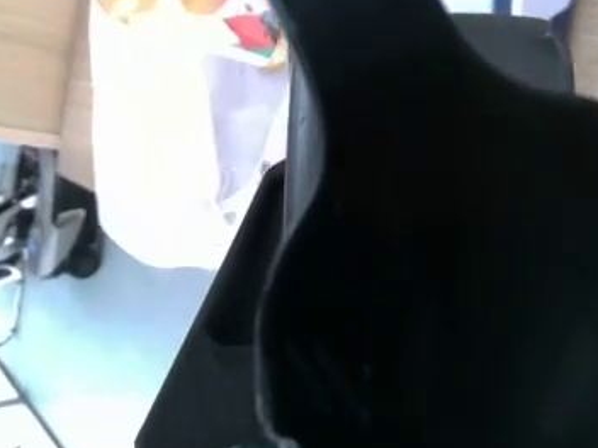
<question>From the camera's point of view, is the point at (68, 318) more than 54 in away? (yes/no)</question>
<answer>Yes</answer>
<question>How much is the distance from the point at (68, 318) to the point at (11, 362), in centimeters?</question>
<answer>Around 65.1 cm</answer>
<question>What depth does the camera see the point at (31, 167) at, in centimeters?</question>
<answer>Around 219.8 cm</answer>
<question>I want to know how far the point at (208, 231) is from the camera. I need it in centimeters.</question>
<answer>Around 49.4 cm</answer>
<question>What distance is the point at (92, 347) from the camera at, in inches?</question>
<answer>Around 88.3 in</answer>
